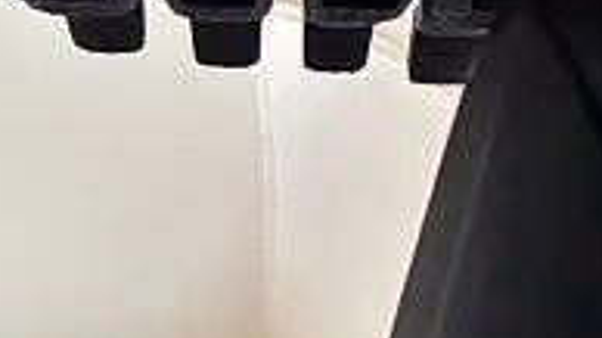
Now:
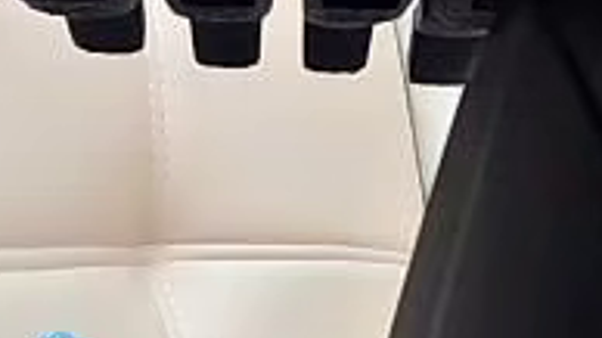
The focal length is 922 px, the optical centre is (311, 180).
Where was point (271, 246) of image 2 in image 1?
out of view
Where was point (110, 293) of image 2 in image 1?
out of view
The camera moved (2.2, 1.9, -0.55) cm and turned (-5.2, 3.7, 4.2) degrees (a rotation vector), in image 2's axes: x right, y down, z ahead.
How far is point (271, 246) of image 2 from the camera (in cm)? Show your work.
Same point in image 1: out of view, so can't triangulate
Depth by eye ≈ 46.4 cm
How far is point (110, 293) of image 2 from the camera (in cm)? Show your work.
Same point in image 1: out of view, so can't triangulate
Depth by eye ≈ 37.4 cm
